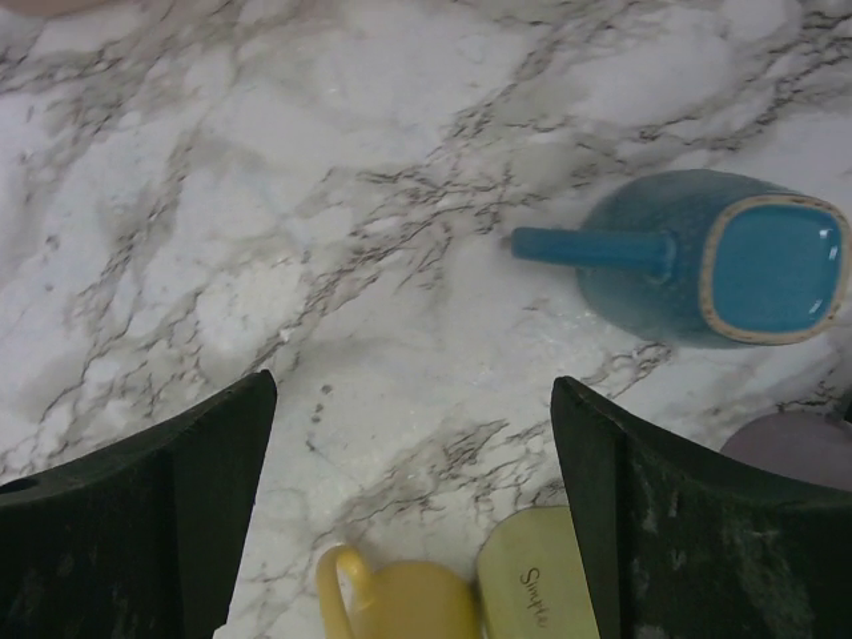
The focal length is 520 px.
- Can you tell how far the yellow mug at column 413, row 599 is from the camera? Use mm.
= 278
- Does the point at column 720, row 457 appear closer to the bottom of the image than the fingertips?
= yes
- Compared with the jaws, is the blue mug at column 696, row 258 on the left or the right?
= right
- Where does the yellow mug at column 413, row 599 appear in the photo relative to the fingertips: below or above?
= below
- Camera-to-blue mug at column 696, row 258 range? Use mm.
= 175
